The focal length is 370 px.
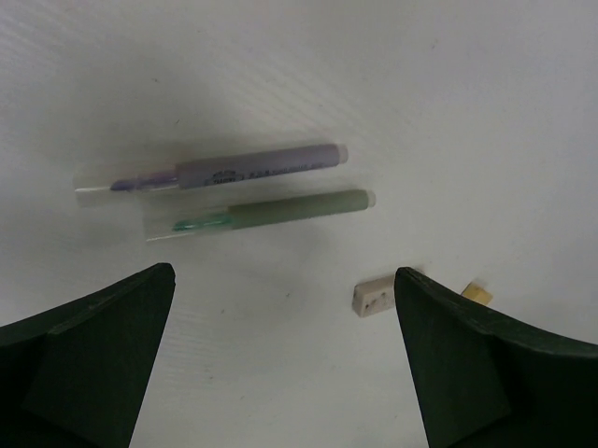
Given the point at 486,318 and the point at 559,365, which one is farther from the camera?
the point at 486,318

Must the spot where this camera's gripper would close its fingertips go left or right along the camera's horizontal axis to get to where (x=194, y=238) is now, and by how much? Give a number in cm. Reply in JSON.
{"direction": "left", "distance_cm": 4.3}

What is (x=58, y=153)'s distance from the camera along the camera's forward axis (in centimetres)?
13.5

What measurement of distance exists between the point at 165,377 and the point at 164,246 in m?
0.09

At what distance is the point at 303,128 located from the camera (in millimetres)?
170

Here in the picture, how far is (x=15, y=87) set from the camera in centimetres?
12.0

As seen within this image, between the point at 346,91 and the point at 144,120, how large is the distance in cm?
9.0

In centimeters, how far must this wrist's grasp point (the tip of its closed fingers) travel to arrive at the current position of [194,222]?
5.0

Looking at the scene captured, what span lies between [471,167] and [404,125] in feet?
0.22

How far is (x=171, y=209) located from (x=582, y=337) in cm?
57.0

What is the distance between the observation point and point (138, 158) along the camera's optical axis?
0.15 m

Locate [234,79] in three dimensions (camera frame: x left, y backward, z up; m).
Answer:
(0.024, -0.147, 0.061)

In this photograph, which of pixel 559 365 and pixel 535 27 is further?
pixel 535 27

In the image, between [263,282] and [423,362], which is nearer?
[423,362]

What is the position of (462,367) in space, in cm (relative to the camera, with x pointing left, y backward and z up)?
(-4.1, -8.8, -3.4)

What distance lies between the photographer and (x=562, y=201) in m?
0.30

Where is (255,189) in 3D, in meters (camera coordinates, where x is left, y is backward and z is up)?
(0.019, -0.175, 0.019)

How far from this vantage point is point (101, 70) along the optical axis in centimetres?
12.7

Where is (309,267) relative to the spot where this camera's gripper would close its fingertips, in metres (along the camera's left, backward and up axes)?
(-0.014, -0.067, -0.005)

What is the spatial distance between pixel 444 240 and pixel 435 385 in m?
0.17

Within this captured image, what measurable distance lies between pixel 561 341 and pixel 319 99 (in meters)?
0.13

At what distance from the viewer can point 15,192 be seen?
0.14m

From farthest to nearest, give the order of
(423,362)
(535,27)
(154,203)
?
(535,27)
(154,203)
(423,362)

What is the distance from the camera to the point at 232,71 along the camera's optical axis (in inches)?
5.73

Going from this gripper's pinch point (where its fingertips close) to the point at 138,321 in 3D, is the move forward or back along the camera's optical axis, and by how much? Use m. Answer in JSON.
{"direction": "back", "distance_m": 0.032}

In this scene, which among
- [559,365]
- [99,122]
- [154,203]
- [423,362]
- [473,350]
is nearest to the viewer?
[559,365]

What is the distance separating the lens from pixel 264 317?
221mm
